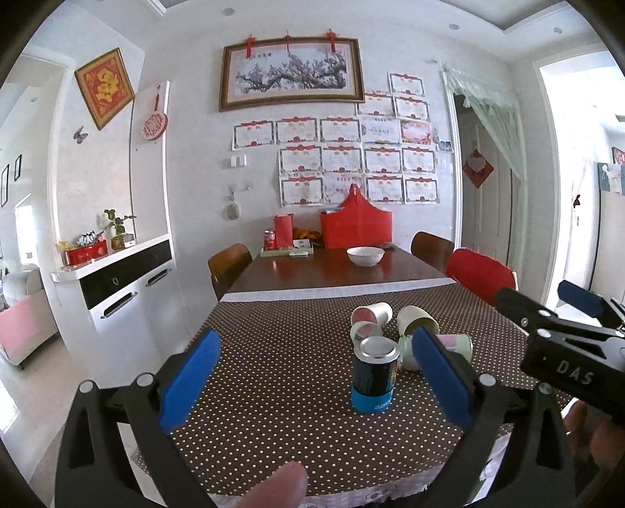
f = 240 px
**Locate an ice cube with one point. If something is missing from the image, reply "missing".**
missing

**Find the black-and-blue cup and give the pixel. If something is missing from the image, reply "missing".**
<375, 377>

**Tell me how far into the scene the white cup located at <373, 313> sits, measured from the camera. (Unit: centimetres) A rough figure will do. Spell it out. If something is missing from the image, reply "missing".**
Forty-nine centimetres

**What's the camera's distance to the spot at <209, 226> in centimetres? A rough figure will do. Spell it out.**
One hundred fifty-one centimetres

